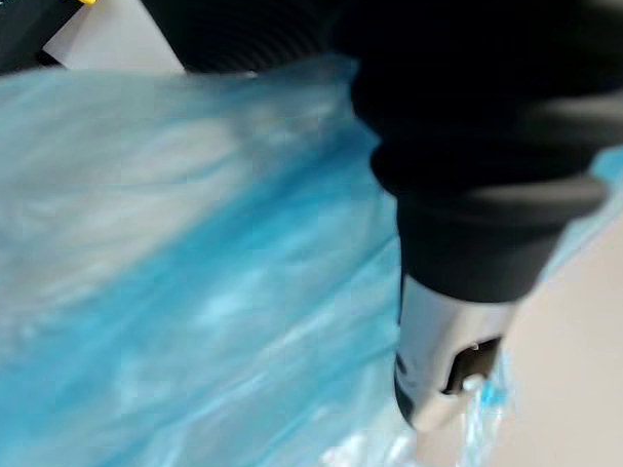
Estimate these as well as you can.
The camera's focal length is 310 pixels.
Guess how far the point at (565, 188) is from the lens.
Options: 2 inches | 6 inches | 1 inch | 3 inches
3 inches
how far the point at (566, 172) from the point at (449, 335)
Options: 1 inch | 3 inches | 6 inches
3 inches
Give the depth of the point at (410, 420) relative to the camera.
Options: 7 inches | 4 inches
7 inches
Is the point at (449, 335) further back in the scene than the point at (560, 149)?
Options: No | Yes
Yes
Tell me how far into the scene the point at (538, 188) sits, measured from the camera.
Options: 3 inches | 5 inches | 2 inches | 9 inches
3 inches
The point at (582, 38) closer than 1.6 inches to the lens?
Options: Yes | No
No
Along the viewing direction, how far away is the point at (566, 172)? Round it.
3 inches
